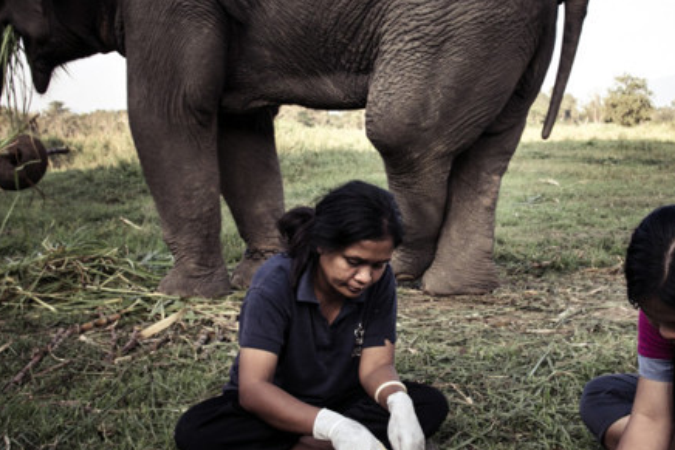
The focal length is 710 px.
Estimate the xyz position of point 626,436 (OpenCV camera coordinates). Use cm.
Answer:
(83, 61, 194)

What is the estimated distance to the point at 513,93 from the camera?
451 centimetres

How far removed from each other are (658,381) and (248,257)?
3933 millimetres

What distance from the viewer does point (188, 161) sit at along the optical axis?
15.1ft

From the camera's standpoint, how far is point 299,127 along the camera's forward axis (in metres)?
19.4

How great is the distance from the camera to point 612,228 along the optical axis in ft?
22.8

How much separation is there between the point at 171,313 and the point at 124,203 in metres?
6.08

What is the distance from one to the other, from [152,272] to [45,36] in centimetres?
181

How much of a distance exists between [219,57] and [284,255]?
2.33 metres

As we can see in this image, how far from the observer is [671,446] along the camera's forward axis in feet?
6.71

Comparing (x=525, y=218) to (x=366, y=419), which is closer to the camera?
(x=366, y=419)

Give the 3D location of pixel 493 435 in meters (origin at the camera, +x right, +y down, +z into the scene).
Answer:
(0.61, 0.82, 2.70)

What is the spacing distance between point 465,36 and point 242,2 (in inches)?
57.4

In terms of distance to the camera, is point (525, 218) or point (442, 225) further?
point (525, 218)

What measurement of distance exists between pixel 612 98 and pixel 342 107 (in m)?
30.6

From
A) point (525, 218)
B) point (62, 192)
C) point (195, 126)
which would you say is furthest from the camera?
point (62, 192)

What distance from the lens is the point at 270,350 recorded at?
2.45m

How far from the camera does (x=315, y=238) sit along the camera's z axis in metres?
2.36

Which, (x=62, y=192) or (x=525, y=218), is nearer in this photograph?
(x=525, y=218)

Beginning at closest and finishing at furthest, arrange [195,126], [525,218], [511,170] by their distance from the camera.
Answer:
[195,126] → [525,218] → [511,170]

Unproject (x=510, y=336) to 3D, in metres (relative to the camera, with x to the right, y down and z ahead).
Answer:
(0.94, 0.61, 3.75)

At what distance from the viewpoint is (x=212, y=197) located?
4.72m

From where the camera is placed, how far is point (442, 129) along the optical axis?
13.7ft
